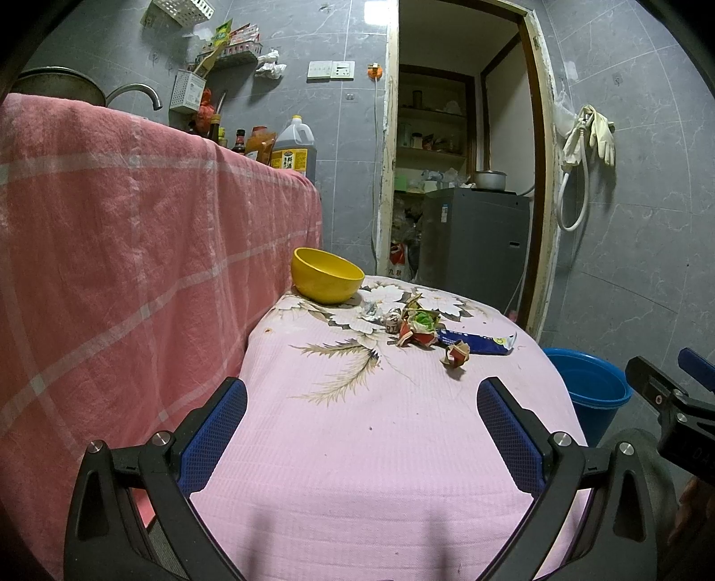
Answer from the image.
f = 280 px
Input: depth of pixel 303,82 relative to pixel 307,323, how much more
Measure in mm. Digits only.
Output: 378
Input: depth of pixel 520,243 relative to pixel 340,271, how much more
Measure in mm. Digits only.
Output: 735
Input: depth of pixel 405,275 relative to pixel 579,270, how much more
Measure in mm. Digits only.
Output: 1037
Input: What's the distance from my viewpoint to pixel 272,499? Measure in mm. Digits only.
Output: 140
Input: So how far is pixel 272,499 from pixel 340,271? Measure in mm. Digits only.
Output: 463
